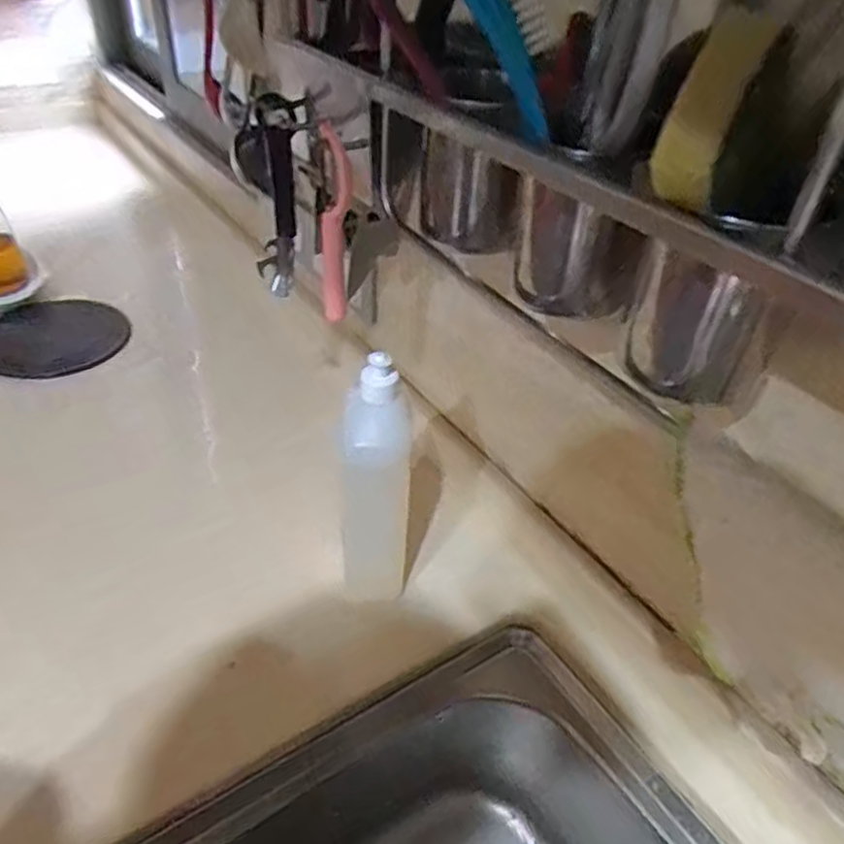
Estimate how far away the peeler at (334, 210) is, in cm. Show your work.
Endpoints: (331, 125), (335, 324)
True span ≈ 17.1 cm
Span in the image = √((335 - 331)² + (324 - 125)²) = 199 px
Focal length ≈ 680 px
Distance = focal length · true span / span in the image = 680 · 17.1 / 199 = 58.4 cm
